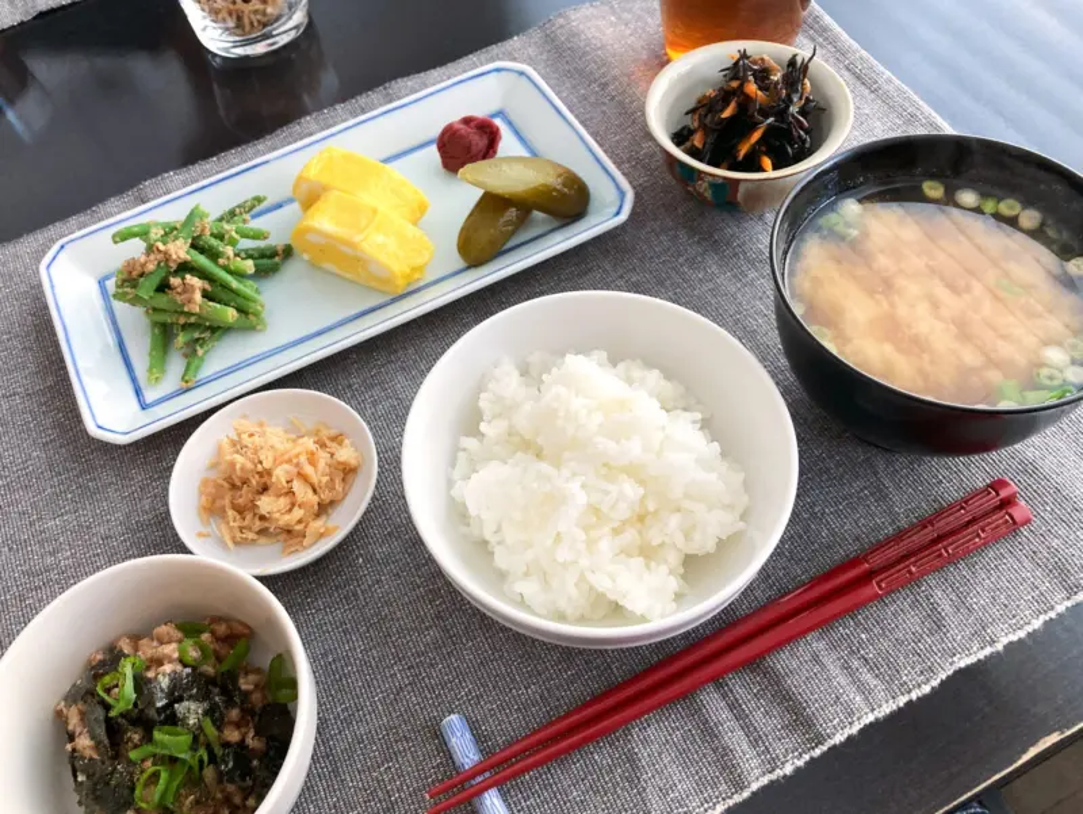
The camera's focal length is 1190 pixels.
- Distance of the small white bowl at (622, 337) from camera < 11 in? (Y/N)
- N.
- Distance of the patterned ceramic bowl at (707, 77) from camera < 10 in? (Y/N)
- N.
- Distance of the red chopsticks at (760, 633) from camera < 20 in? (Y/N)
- Y.
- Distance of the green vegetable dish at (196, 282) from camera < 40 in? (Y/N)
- Y.
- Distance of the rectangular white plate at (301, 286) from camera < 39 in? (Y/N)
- Y.
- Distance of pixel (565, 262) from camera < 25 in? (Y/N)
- Y.
